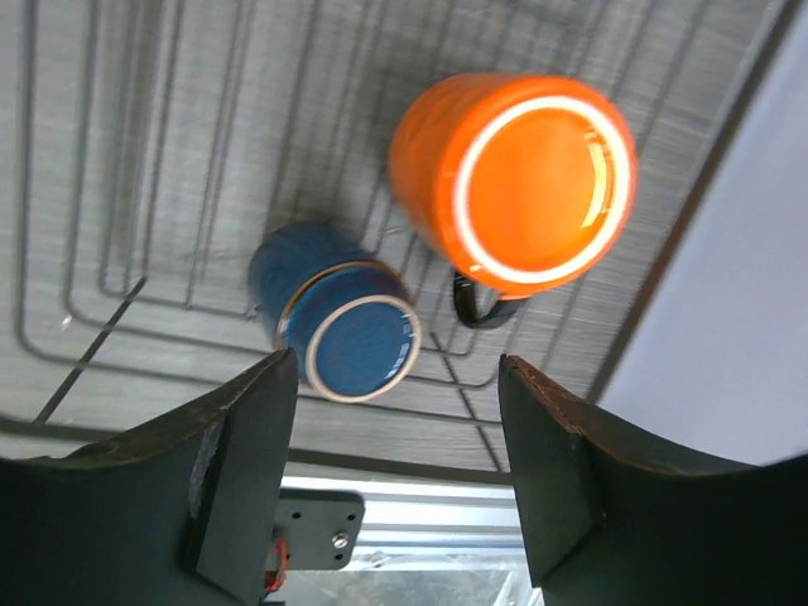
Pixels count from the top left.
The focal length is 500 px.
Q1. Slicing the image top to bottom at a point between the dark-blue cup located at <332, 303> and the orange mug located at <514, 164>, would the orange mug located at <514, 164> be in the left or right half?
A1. right

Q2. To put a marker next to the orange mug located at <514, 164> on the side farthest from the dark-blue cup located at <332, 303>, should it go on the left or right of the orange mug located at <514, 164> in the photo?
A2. right

